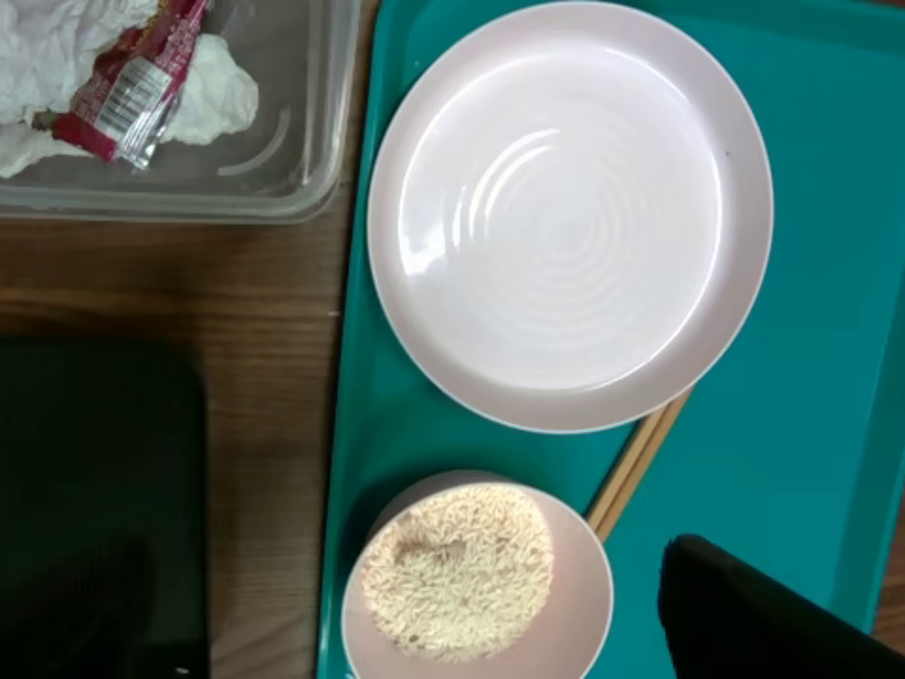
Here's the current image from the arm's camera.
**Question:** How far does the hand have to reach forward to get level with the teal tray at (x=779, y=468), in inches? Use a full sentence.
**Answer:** The forward distance from the fingertips along the approach axis to the teal tray at (x=779, y=468) is 7.6 inches.

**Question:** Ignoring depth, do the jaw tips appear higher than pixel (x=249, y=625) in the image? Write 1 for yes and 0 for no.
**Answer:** 1.

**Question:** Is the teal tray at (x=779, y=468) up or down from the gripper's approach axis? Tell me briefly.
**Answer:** Move down.

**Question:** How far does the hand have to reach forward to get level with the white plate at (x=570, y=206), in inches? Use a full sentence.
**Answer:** The forward distance from the fingertips along the approach axis to the white plate at (x=570, y=206) is 8.3 inches.

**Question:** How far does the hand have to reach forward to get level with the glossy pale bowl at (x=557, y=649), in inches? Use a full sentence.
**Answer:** The forward distance from the fingertips along the approach axis to the glossy pale bowl at (x=557, y=649) is 4.9 inches.

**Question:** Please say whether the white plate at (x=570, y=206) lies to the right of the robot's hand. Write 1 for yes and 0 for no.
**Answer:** 1

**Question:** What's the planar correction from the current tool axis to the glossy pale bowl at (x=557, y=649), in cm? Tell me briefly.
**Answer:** Move 6.9 centimetres to the right and 18.5 centimetres down.

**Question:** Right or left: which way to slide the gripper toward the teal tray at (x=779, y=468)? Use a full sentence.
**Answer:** The side of the gripper that the teal tray at (x=779, y=468) is on is the right.

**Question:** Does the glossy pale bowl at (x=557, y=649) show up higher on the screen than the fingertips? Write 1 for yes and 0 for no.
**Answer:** 0.

